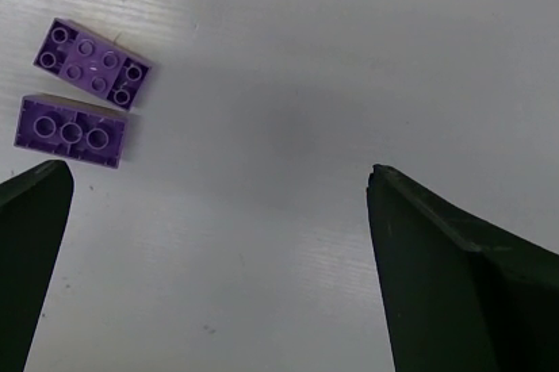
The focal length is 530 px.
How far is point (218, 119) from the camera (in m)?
0.347
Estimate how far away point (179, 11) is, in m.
0.331
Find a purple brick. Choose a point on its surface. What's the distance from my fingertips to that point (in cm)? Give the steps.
Where the fingertips would meet: at (211, 175), depth ≈ 14.9 cm
Purple brick: at (62, 127), depth ≈ 31.9 cm
Forward = object depth - fingertip depth = 31.9 - 14.9 = 17.0 cm
Right of the fingertips ≈ -9.6 cm
Down from the fingertips ≈ -0.9 cm
Total distance = √(forward² + right² + down²) = √(17.0² + (-9.6)² + (-0.9)²) = 19.5 cm
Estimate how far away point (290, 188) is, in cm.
36.0
